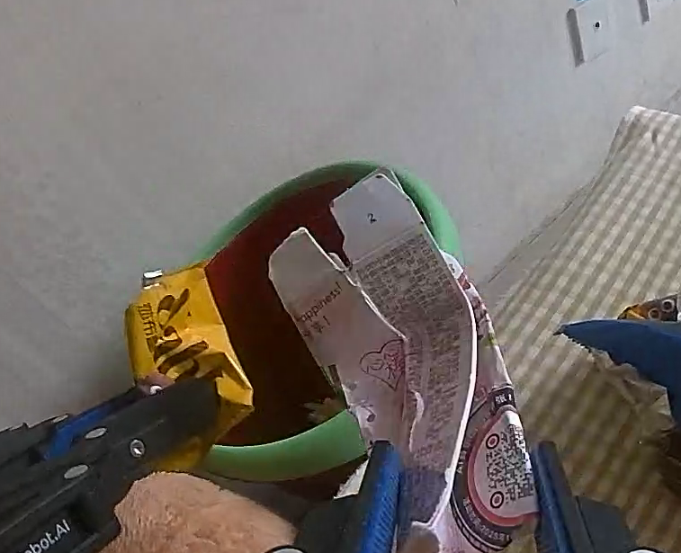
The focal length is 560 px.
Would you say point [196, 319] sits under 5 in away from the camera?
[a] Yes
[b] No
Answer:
[b] No
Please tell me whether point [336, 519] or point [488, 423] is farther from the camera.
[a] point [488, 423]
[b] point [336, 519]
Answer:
[a] point [488, 423]
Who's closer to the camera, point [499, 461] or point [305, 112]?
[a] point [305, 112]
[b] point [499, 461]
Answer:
[b] point [499, 461]
